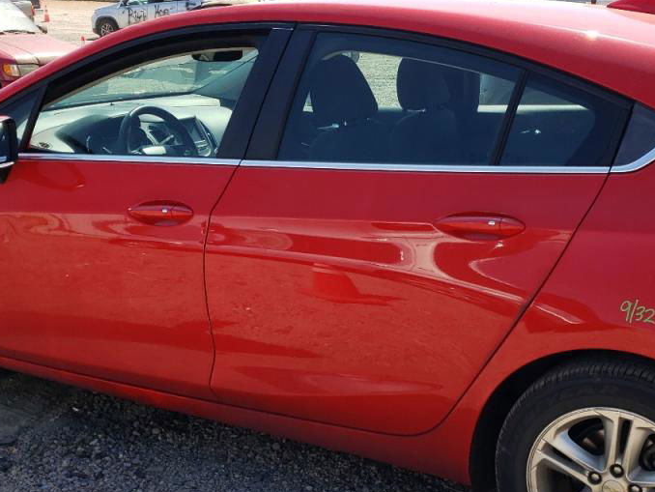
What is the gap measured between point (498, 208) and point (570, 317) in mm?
375

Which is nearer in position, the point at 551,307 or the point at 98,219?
the point at 551,307

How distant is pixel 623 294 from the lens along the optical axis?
251 cm

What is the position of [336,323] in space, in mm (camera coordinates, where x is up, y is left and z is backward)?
(-242, -30, -2994)

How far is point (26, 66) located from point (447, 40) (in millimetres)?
10658

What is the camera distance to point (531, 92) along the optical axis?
110 inches

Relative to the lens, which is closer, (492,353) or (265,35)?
(492,353)

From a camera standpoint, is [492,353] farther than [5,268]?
No

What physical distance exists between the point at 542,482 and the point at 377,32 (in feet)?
4.93

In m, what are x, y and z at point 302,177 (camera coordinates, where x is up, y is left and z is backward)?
(0.22, 0.08, -3.07)

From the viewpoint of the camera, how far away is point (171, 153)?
3441 millimetres

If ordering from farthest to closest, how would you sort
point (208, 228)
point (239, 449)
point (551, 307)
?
point (239, 449) → point (208, 228) → point (551, 307)

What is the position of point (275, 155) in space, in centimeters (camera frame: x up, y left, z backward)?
(29, 17, -315)

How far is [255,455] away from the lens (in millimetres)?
3701

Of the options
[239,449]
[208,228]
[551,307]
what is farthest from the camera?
[239,449]

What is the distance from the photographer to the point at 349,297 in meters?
2.94

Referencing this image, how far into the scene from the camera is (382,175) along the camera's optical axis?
9.63ft

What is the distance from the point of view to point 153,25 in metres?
3.46

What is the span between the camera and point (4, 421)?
13.1 ft

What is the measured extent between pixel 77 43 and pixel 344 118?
1528 cm

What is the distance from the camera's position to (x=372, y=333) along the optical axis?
2939 mm

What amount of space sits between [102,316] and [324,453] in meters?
0.99

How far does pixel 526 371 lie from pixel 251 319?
0.92 metres
